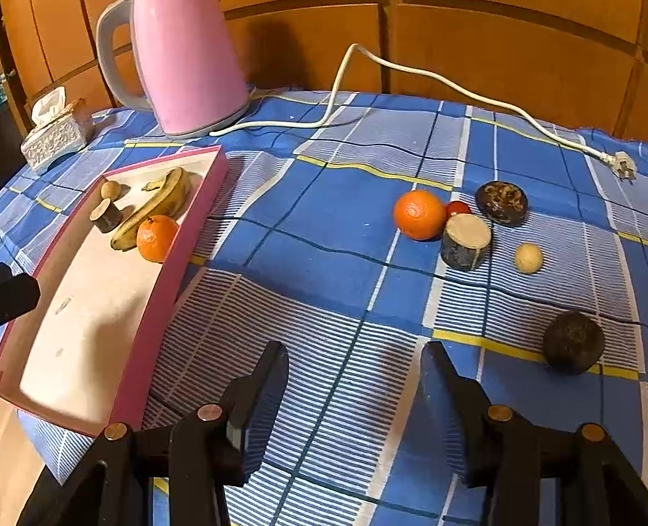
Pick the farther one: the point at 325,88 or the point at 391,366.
The point at 325,88
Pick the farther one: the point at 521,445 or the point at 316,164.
The point at 316,164
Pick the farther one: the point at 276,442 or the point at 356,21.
The point at 356,21
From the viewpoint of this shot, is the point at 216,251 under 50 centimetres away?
Yes
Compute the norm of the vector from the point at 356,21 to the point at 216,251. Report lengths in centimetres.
Approx. 39.8 centimetres
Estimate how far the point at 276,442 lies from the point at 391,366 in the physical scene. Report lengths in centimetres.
Approx. 8.0 centimetres
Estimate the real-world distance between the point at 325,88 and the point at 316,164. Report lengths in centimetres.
Approx. 25.6 centimetres
